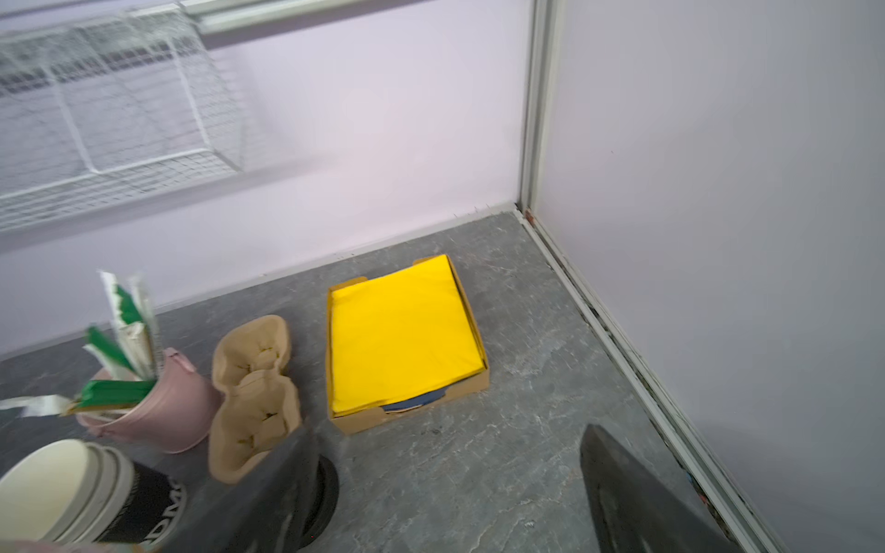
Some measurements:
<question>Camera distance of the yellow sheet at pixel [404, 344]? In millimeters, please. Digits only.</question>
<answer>444</answer>
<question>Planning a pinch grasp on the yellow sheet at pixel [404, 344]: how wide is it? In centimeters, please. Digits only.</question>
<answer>20.1</answer>
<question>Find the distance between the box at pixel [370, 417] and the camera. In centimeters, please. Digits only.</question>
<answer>39.5</answer>
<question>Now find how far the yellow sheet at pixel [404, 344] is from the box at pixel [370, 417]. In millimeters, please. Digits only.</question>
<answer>97</answer>
